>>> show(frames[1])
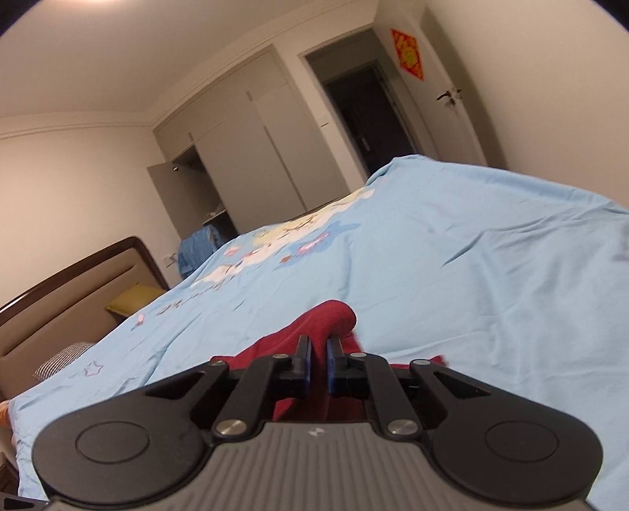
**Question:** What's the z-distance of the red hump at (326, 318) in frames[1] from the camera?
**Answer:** 12.7cm

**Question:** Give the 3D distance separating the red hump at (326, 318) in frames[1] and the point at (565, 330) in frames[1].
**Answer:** 19.4cm

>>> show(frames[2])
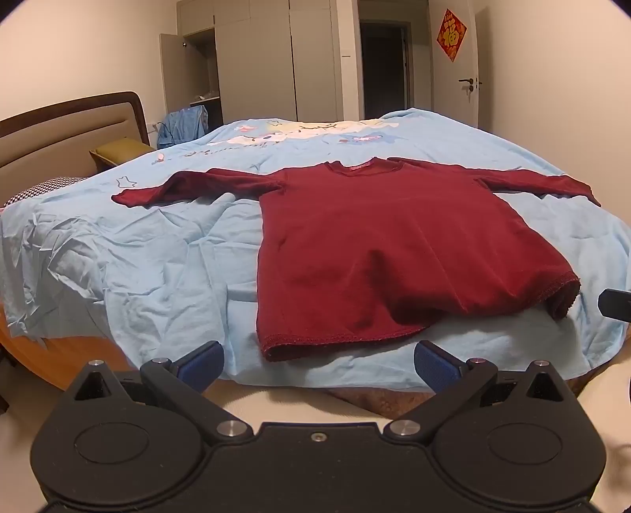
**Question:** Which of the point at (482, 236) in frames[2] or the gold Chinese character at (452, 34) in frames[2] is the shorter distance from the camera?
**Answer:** the point at (482, 236) in frames[2]

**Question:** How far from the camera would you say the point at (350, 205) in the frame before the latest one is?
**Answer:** 118.8cm

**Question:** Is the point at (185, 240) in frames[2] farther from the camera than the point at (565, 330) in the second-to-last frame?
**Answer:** yes

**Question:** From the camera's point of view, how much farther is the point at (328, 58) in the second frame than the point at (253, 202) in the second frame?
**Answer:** 195.6cm

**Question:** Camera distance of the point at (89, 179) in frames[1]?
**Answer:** 194.6cm

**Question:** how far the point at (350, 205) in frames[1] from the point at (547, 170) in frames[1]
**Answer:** 146.1cm

